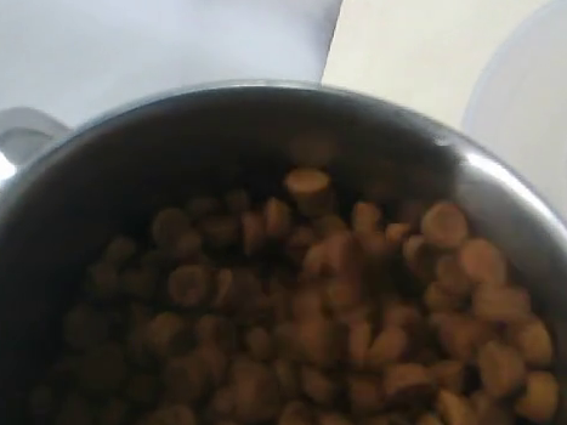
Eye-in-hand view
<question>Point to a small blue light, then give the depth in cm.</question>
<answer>The camera can't see the small blue light from here.</answer>
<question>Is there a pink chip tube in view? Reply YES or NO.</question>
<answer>NO.</answer>
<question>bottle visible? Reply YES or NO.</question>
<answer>NO.</answer>
